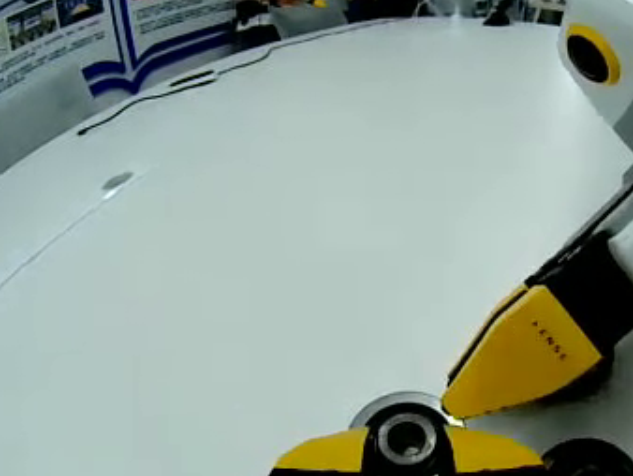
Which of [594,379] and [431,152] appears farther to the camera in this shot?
[431,152]

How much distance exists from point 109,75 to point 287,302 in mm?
2231

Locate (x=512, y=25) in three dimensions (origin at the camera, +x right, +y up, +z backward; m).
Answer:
(0.636, 0.753, -1.113)

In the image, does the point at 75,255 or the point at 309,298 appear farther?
the point at 75,255

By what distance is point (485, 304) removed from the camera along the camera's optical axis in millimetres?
183

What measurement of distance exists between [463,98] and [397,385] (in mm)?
406

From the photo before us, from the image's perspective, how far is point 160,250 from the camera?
28.6 centimetres

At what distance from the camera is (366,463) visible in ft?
0.298

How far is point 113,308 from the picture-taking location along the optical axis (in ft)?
0.787

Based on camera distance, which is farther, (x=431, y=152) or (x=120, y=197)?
(x=120, y=197)

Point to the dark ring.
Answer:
(409, 469)

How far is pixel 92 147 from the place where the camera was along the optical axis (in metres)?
0.604

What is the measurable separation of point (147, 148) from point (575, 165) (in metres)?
0.509

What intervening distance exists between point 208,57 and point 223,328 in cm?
256.2

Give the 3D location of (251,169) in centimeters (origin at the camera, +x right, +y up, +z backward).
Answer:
(-6.2, 6.4, -37.0)

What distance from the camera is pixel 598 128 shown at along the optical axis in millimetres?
335

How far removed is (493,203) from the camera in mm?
254

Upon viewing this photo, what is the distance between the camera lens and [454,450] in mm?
88
